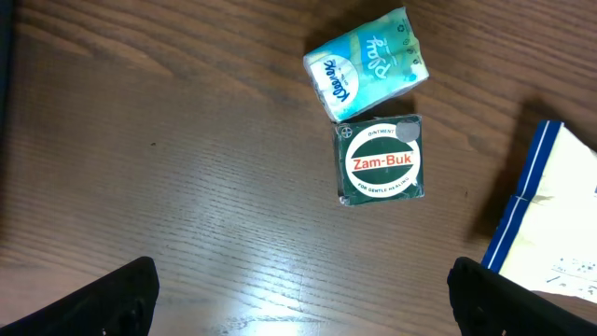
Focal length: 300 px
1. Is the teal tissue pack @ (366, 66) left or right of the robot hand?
Right
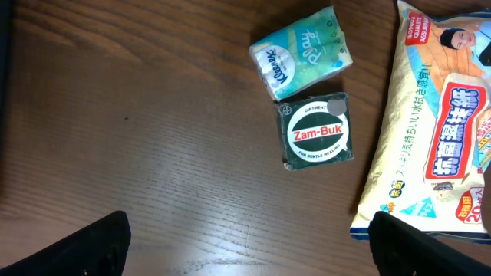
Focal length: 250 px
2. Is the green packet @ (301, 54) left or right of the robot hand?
Right
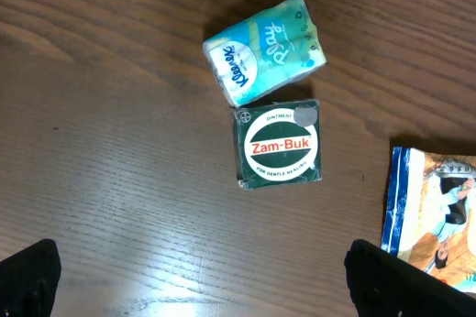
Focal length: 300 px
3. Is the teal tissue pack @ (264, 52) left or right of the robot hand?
Right
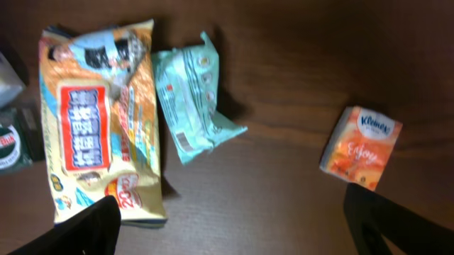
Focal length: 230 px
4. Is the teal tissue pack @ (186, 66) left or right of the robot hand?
Left
